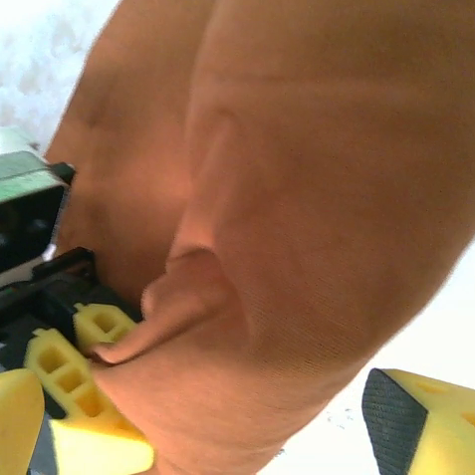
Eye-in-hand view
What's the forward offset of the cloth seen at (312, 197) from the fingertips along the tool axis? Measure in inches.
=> 1 inch
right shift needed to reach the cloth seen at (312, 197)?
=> Yes
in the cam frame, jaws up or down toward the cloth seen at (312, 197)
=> Up
